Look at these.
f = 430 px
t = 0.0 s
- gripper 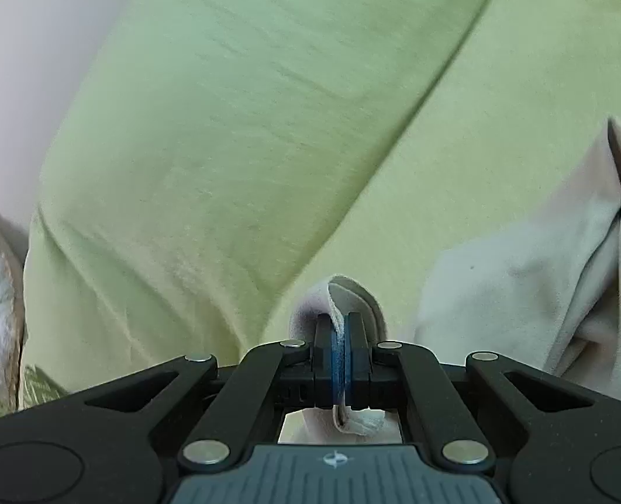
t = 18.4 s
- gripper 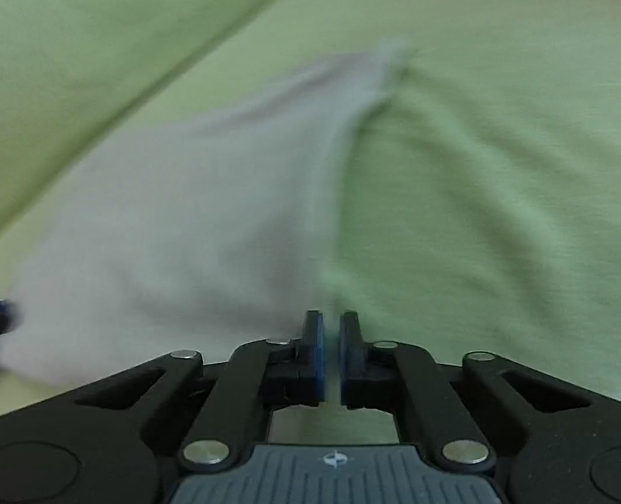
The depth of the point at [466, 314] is 5.9 in.
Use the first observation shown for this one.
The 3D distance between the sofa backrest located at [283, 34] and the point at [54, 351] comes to 28.6 in.
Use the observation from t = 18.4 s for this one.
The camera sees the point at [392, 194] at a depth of 7.6 in.
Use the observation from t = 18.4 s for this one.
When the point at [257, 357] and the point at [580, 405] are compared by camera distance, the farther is the point at [257, 357].
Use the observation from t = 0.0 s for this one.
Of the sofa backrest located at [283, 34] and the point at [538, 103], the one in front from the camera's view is the point at [538, 103].
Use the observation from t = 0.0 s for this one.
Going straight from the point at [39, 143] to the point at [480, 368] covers 39.3 in.
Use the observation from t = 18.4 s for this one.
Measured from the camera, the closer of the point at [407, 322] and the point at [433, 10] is the point at [407, 322].
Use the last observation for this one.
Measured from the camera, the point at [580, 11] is 8.4 in away.
